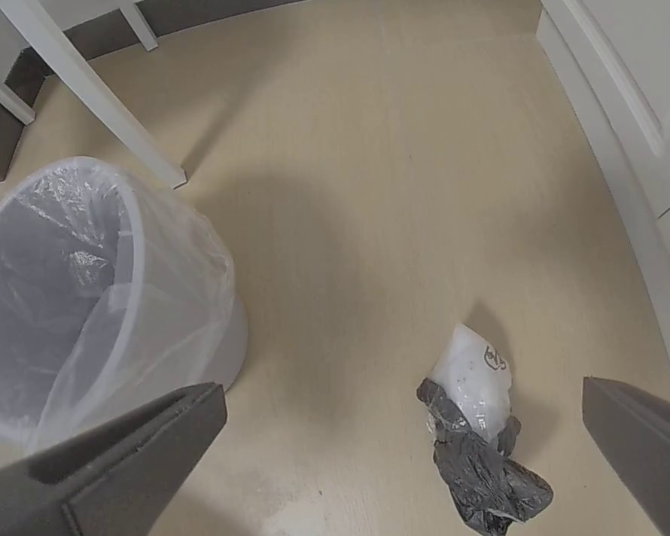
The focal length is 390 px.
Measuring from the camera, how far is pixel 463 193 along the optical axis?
0.48m

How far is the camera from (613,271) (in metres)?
0.41

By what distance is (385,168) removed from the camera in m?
0.52

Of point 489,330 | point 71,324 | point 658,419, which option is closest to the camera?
point 658,419

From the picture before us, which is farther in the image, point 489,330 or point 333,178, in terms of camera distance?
point 333,178

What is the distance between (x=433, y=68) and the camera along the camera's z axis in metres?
0.55

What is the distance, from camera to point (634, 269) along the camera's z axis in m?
0.41

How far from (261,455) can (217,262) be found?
0.24 metres

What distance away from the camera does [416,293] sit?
0.46 m

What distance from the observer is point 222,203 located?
0.55 m

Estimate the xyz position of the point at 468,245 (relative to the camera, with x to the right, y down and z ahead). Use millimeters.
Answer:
(164, -25, 462)

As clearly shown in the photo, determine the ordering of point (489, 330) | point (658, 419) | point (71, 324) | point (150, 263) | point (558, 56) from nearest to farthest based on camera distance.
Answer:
point (658, 419) < point (150, 263) < point (71, 324) < point (489, 330) < point (558, 56)

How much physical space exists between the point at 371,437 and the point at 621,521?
0.997ft

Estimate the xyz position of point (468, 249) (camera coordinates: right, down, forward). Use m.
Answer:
(0.163, -0.020, 0.461)

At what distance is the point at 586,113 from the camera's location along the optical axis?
440 millimetres

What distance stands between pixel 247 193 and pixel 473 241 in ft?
1.04

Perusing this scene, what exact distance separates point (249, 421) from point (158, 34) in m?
0.75

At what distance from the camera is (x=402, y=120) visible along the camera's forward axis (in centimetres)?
53.3

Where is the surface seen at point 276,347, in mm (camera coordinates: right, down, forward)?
(-70, 96, 476)

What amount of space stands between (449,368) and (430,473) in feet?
0.44

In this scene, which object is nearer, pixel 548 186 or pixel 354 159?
pixel 548 186

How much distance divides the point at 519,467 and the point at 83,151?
2.642 ft
